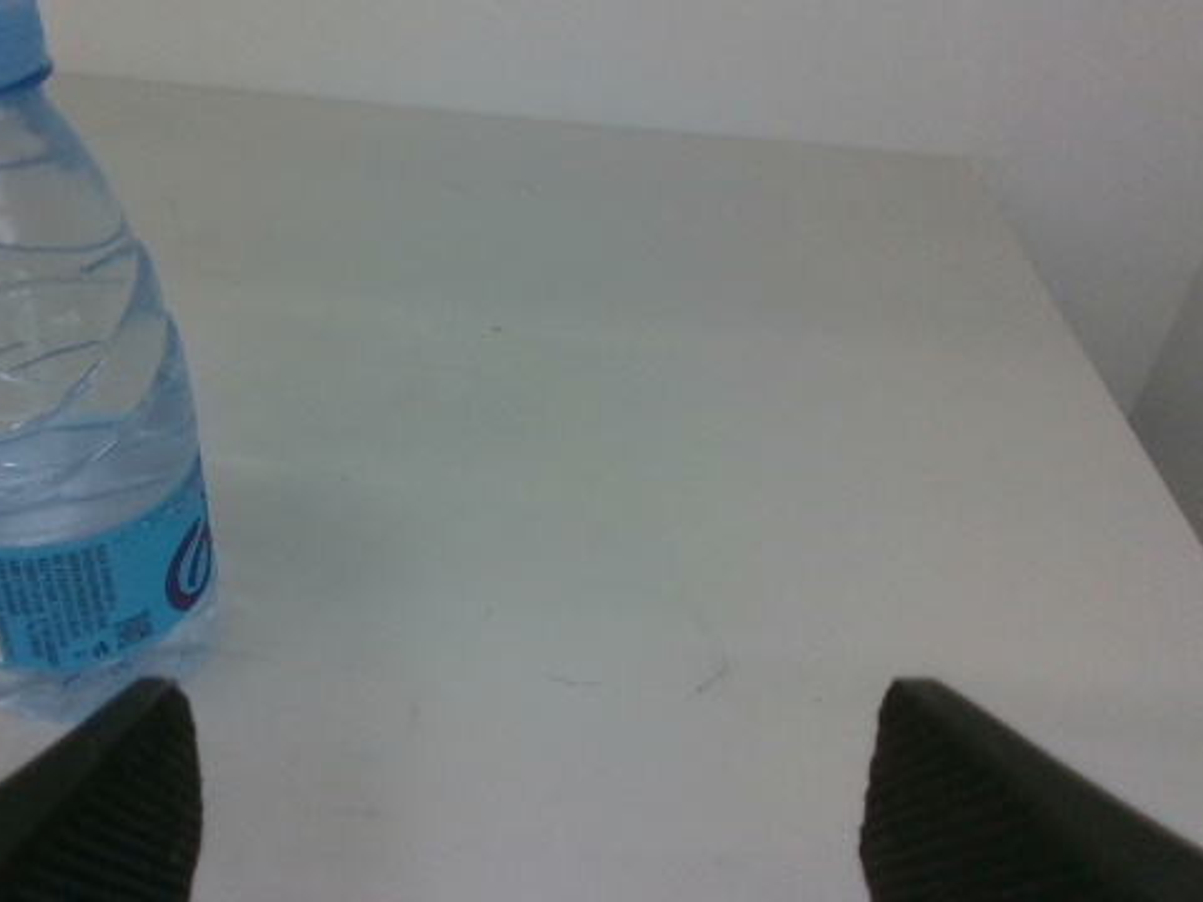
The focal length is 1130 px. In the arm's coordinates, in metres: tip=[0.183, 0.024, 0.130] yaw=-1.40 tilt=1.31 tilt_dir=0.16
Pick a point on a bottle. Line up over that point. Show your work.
Bottle: pixel (21, 364)
Spot straight below the gripper: below the image
Error right in the image ≈ -0.094 m
Error up in the image ≈ 0.107 m
Image right, in the arm's axes = (cos(yaw), sin(yaw)) = (cos(-1.40), sin(-1.40)) = (0.170, -0.985)
Image up, in the arm's axes = (-sin(yaw), cos(yaw)) = (0.985, 0.170)
Move = error right · image right + error up · image up = -0.094 · (0.170, -0.985) + 0.107 · (0.985, 0.170) = (0.089, 0.111) m
Goal = tip + move = (0.183, 0.024) + (0.089, 0.111) = (0.272, 0.135) m
Distance to move = √(0.089² + 0.111²) = 0.142 m
Already lined up (within 0.02 m)? 0.142 ≥ 0.02, so no
